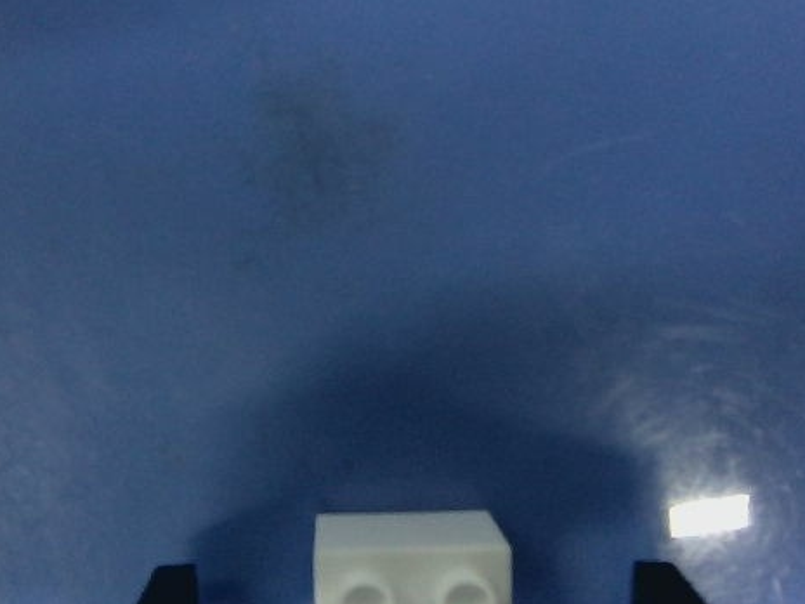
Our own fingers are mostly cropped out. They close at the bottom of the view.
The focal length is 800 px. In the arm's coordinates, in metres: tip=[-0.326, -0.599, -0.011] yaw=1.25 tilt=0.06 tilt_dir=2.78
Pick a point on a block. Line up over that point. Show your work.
Block: pixel (412, 587)
Where the gripper would land: (418, 582)
Offset right in the image: about -0.003 m
Offset up in the image: about 0.013 m
Image right, in the arm's axes = (cos(yaw), sin(yaw)) = (cos(1.25), sin(1.25)) = (0.315, 0.949)
Image up, in the arm's axes = (-sin(yaw), cos(yaw)) = (-0.949, 0.315)
Move = offset right * image right + offset up * image up = -0.003 * (0.315, 0.949) + 0.013 * (-0.949, 0.315) = (-0.013, 0.001) m
Target = tip + move = (-0.326, -0.599) + (-0.013, 0.001) = (-0.339, -0.598) m
Distance to move = sqrt((-0.013)^2 + 0.001^2) = 0.013 m
Lined up already (within 0.02 m)? 0.013 < 0.02, so yes
